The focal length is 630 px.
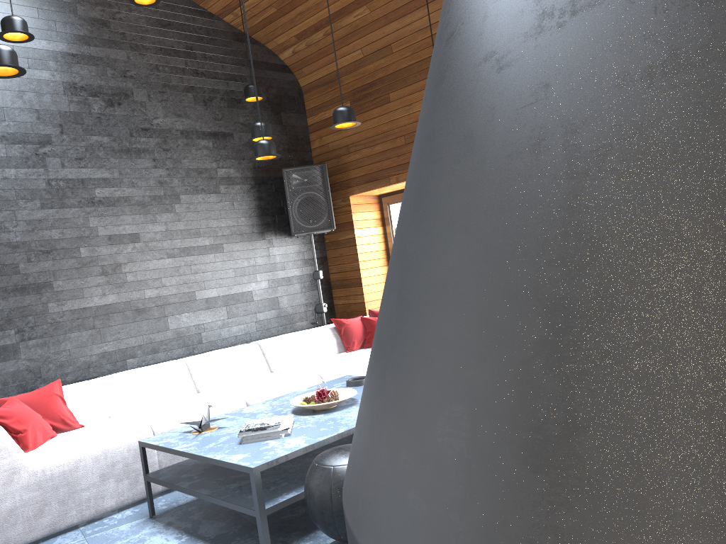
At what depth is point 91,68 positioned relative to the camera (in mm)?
5445

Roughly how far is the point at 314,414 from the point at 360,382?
66 centimetres

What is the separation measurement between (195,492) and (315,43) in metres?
4.90

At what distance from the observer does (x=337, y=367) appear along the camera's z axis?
16.4ft

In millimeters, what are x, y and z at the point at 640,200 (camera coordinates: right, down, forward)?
(206, -52, 467)

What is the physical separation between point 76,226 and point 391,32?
3372 millimetres

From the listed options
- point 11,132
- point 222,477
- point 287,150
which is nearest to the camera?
point 222,477

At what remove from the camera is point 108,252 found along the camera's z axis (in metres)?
5.40

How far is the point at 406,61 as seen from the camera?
6.00 meters

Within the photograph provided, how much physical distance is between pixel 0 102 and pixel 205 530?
3751 mm

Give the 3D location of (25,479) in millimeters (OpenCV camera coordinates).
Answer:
(-1775, 1100, 3303)

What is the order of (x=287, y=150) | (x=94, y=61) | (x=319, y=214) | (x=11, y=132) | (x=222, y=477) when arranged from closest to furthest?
(x=222, y=477) < (x=11, y=132) < (x=94, y=61) < (x=319, y=214) < (x=287, y=150)

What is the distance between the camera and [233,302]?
6.22m

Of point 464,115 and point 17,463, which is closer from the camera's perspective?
point 464,115

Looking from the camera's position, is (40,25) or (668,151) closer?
(668,151)

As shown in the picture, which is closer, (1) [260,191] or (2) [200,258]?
(2) [200,258]

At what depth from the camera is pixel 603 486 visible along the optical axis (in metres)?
0.44

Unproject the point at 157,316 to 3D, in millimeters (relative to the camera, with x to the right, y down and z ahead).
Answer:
(-1847, 410, 5657)

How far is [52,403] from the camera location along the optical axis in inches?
157

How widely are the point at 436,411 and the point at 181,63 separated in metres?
6.15

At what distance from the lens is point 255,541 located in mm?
2969

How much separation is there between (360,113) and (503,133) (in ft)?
20.0

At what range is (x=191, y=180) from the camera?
6.02 meters
